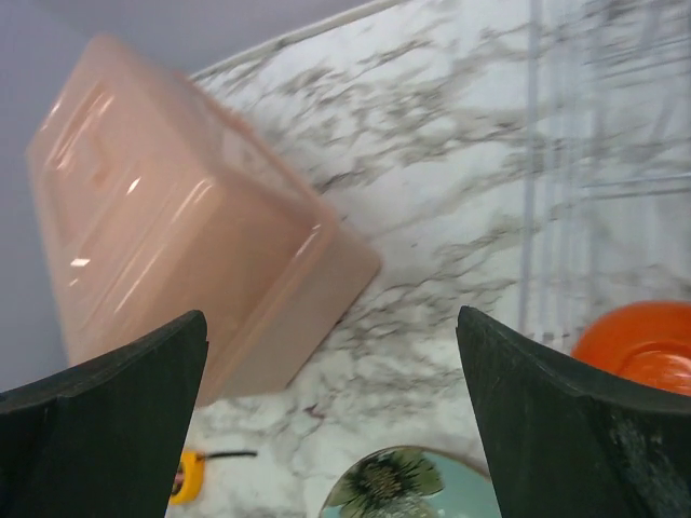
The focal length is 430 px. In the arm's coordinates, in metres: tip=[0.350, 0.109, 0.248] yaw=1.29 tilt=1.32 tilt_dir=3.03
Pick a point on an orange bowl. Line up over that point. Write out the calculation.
Orange bowl: pixel (639, 342)
Spot straight below the gripper: (509, 382)
Offset right in the picture ≈ 0.090 m
Offset up in the picture ≈ 0.005 m
Picture right, in the arm's axes = (cos(yaw), sin(yaw)) = (cos(1.29), sin(1.29)) = (0.277, 0.961)
Picture up, in the arm's axes = (-sin(yaw), cos(yaw)) = (-0.961, 0.277)
Move = offset right × picture right + offset up × picture up = 0.090 × (0.277, 0.961) + 0.005 × (-0.961, 0.277) = (0.020, 0.088) m
Target = tip + move = (0.350, 0.109) + (0.020, 0.088) = (0.370, 0.197) m
Length of the move = √(0.020² + 0.088²) = 0.090 m
Lined up before the move (within 0.02 m)? 0.090 ≥ 0.02, so no
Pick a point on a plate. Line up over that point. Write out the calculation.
Plate: pixel (402, 480)
Spot straight below the gripper: (509, 382)
Offset right in the picture ≈ -0.089 m
Offset up in the picture ≈ -0.070 m
Picture right, in the arm's axes = (cos(yaw), sin(yaw)) = (cos(1.29), sin(1.29)) = (0.277, 0.961)
Picture up, in the arm's axes = (-sin(yaw), cos(yaw)) = (-0.961, 0.277)
Move = offset right × picture right + offset up × picture up = -0.089 × (0.277, 0.961) + (-0.070) × (-0.961, 0.277) = (0.043, -0.105) m
Target = tip + move = (0.350, 0.109) + (0.043, -0.105) = (0.393, 0.004) m
Length of the move = √(0.043² + (-0.105)²) = 0.113 m
Lined up before the move (within 0.02 m)? 0.113 ≥ 0.02, so no
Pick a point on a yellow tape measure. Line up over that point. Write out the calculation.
Yellow tape measure: pixel (188, 480)
Spot straight below the gripper: (509, 382)
Offset right in the picture ≈ -0.361 m
Offset up in the picture ≈ -0.080 m
Picture right, in the arm's axes = (cos(yaw), sin(yaw)) = (cos(1.29), sin(1.29)) = (0.277, 0.961)
Picture up, in the arm's axes = (-sin(yaw), cos(yaw)) = (-0.961, 0.277)
Move = offset right × picture right + offset up × picture up = -0.361 × (0.277, 0.961) + (-0.080) × (-0.961, 0.277) = (-0.023, -0.369) m
Target = tip + move = (0.350, 0.109) + (-0.023, -0.369) = (0.327, -0.260) m
Length of the move = √((-0.023)² + (-0.369)²) = 0.370 m
Lined up before the move (within 0.02 m)? 0.370 ≥ 0.02, so no
